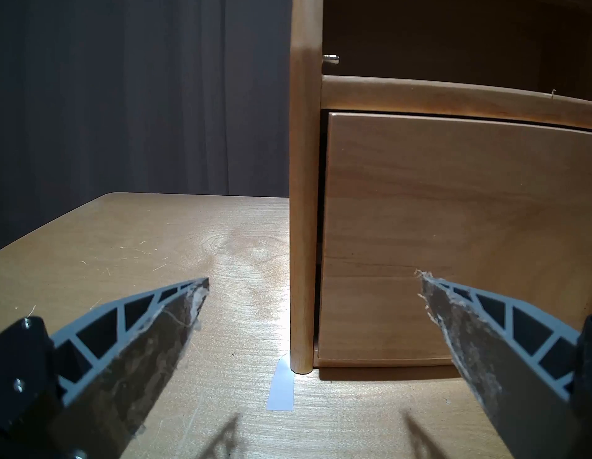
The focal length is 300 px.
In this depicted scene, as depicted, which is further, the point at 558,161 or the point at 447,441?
the point at 447,441

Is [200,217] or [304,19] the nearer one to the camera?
[304,19]

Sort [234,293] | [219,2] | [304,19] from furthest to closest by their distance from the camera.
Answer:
1. [219,2]
2. [234,293]
3. [304,19]

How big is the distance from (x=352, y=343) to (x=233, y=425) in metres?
0.079

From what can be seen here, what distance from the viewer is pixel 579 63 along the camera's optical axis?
317 millimetres

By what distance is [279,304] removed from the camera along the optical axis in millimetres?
260

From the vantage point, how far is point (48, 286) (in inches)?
10.63

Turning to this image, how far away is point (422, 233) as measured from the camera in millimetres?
145

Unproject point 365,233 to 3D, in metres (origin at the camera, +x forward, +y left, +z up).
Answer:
(0.146, -0.034, -0.002)

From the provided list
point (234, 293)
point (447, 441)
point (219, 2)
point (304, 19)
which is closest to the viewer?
point (304, 19)

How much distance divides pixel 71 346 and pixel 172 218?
15.44 inches

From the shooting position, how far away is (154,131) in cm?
95.9

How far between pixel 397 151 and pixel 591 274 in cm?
15.0

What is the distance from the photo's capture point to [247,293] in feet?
0.896

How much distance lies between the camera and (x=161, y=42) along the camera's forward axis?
85.9 centimetres

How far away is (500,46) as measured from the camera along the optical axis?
0.385 metres

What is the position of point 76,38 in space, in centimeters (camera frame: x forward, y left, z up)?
(87.1, 75.9, 62.9)

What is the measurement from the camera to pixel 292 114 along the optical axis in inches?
5.17

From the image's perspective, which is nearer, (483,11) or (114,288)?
(114,288)

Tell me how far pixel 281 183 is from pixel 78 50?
2.734 feet

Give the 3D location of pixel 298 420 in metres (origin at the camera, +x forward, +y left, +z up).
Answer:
(0.164, 0.000, -0.105)

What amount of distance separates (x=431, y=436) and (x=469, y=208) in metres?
0.122

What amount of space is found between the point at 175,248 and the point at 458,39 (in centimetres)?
49.0
